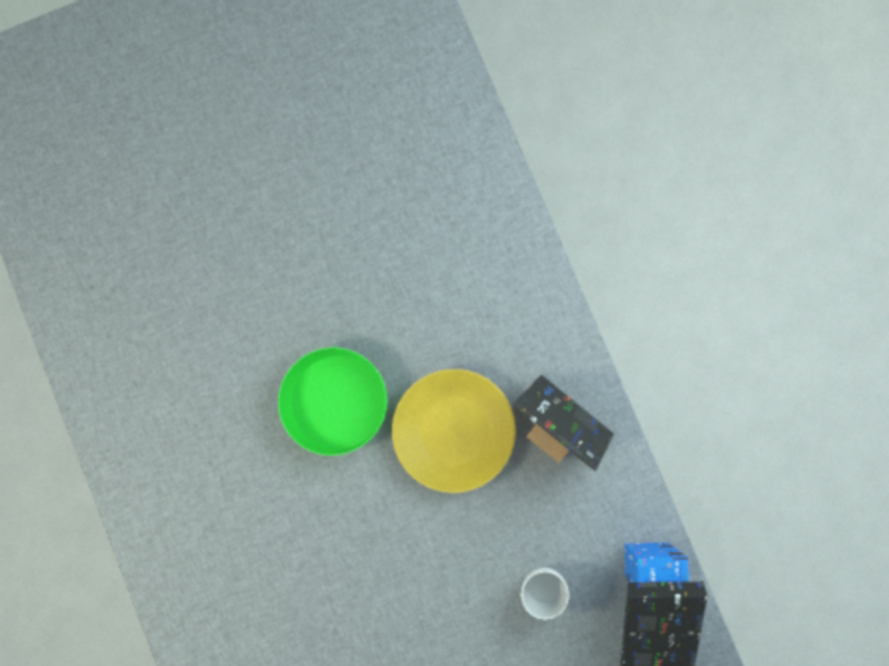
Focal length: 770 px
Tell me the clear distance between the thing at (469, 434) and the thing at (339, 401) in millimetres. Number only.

12

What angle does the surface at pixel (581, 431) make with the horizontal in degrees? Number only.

65

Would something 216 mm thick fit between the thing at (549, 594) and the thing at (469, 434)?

no

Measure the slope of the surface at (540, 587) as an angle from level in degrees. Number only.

0

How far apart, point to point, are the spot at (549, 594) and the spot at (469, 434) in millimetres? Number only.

243

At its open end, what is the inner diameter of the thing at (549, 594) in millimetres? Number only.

58

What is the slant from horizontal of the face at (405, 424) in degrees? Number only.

35

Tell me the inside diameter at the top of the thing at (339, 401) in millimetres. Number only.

142

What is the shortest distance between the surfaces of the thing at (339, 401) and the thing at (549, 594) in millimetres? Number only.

276

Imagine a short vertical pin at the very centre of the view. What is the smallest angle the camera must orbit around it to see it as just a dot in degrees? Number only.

10

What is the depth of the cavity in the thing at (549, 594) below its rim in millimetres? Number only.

55

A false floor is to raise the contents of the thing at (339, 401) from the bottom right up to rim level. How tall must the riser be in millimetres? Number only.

36

